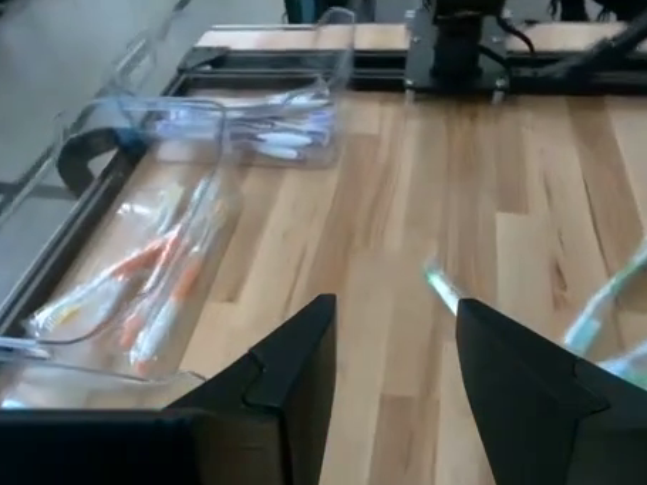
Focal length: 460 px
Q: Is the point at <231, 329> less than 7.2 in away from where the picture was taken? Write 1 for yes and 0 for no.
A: 0
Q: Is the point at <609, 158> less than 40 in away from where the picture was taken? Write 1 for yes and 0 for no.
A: 1
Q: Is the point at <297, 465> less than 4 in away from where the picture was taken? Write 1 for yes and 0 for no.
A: 1
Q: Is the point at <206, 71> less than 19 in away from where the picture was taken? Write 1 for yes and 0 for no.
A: 0
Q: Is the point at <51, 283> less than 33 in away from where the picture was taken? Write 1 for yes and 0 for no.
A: 1
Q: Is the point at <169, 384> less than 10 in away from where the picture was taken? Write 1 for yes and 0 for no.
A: 0
